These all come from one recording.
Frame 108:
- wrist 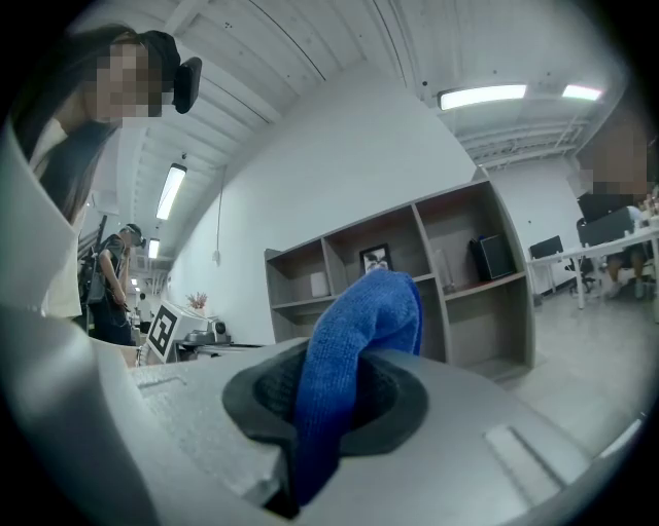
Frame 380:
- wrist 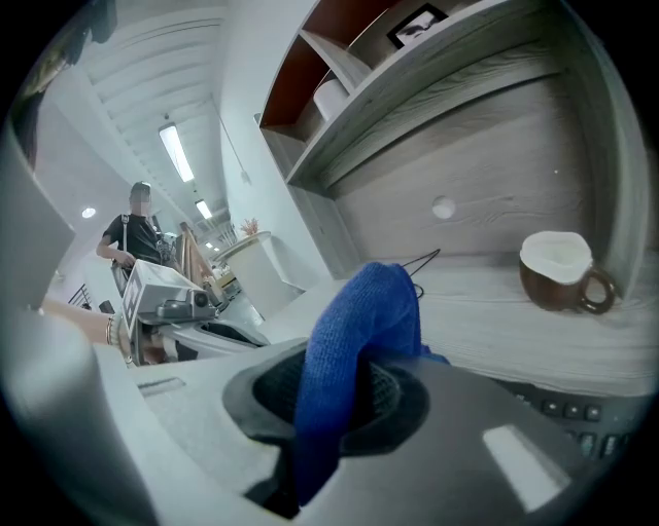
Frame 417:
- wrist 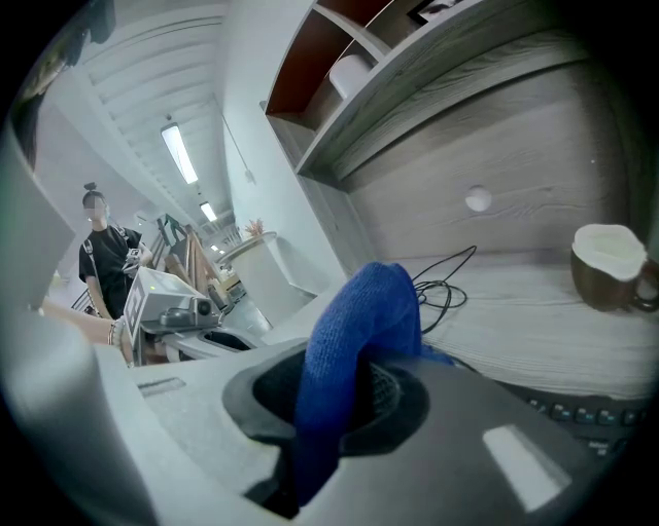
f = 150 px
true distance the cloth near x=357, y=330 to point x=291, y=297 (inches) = 45.1
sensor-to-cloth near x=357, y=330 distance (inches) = 3.1
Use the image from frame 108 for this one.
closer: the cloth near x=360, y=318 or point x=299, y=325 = cloth near x=360, y=318
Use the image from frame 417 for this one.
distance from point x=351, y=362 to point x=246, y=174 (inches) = 63.5
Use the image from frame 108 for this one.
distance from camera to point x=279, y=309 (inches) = 26.2
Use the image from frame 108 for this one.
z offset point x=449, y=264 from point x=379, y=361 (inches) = 14.9
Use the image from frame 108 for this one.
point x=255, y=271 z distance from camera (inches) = 39.5
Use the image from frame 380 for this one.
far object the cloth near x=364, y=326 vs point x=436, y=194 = point x=436, y=194
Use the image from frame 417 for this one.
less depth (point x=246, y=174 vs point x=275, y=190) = point x=275, y=190
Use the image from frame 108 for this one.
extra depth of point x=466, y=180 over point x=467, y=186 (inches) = 4.7
